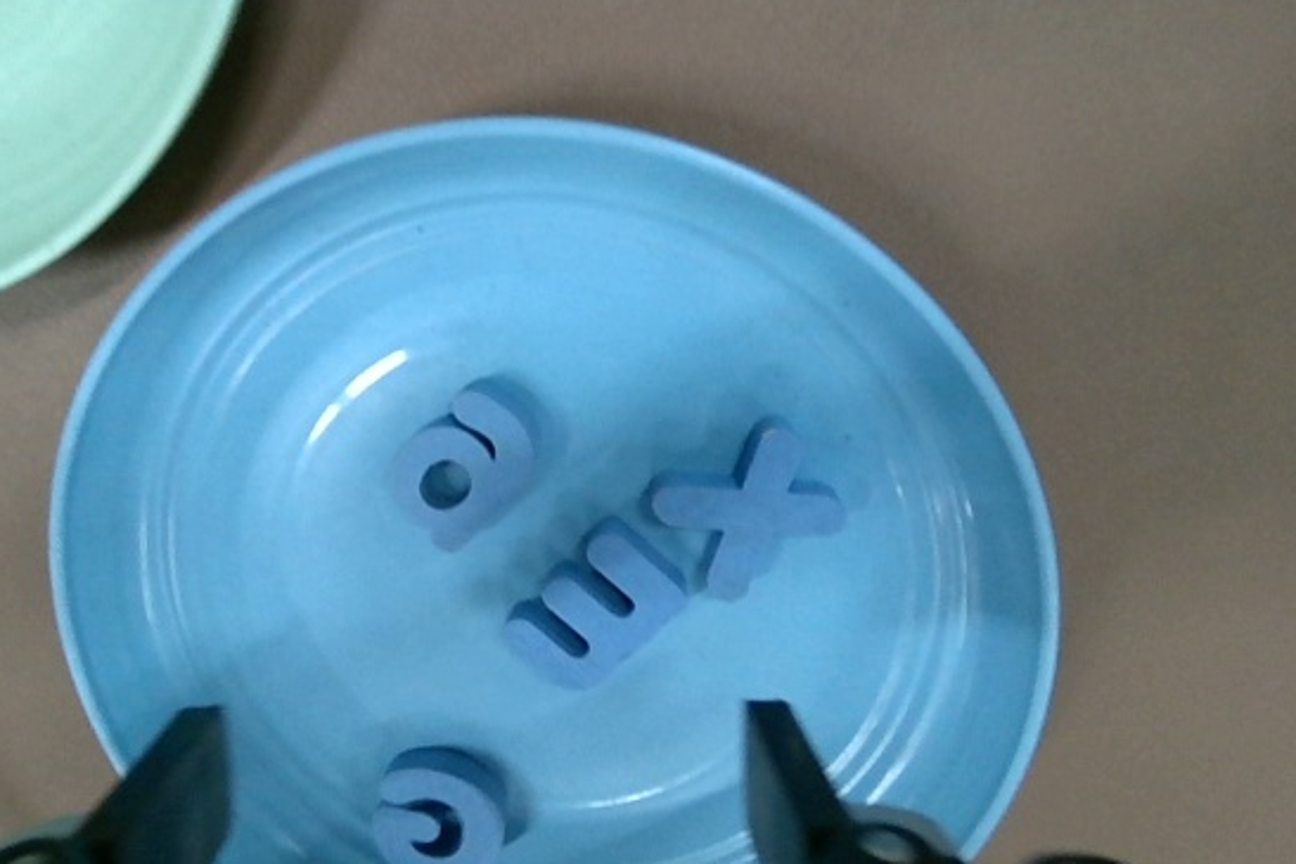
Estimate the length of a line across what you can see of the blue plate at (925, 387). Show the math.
Real size ≈ 19.0 cm
Edges: (50, 534), (1053, 534)
Apparent size = 1053 - 50 = 1003 px
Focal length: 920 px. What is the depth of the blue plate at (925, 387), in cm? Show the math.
Distance = focal length · real size / apparent size = 920 · 19.0 / 1003 = 17.4 cm
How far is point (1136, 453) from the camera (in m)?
0.179
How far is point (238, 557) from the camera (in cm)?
20.0
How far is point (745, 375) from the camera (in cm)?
17.2
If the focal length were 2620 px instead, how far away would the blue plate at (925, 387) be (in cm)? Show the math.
Distance = focal length · real size / apparent size = 2620 · 19.0 / 1003 = 49.6 cm
